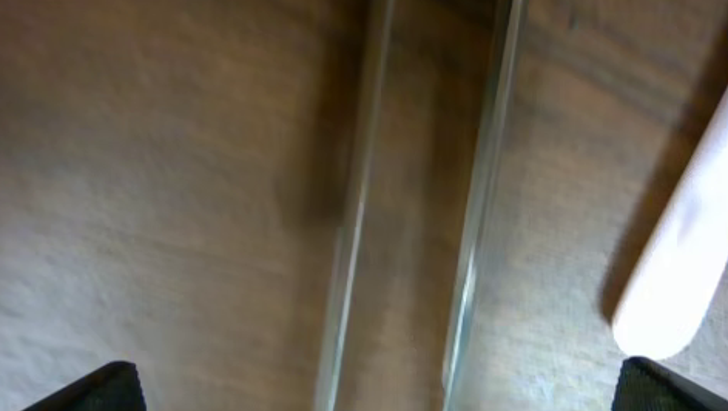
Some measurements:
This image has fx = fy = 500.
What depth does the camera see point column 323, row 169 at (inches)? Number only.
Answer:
4.6
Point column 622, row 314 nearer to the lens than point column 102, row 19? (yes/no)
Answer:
No.
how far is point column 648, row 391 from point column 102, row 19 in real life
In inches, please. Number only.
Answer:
4.9
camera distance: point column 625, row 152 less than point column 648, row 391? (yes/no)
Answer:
No.
